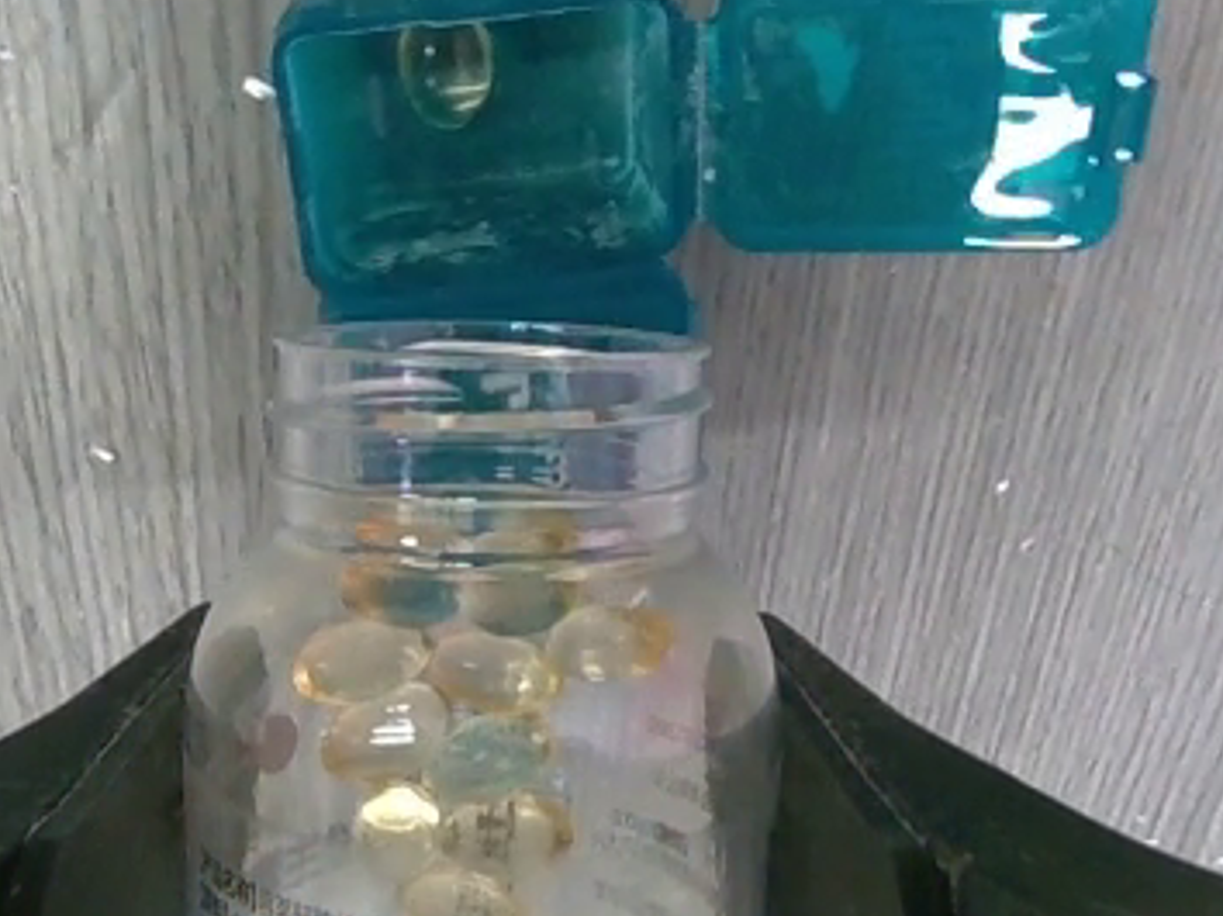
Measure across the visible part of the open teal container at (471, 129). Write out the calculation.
True span ~ 8.0 cm
Edges: (285, 143), (1141, 143)
Span in the image = 1141 - 285 = 856 px
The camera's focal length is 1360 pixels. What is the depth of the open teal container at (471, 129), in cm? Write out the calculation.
Depth = focal length * true span / span in the image = 1360 * 8.0 / 856 = 12.7 cm
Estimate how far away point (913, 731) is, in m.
0.10
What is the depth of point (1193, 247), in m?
0.17
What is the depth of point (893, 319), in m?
0.17
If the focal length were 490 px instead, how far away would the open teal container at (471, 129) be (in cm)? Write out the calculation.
Depth = focal length * true span / span in the image = 490 * 8.0 / 856 = 4.6 cm
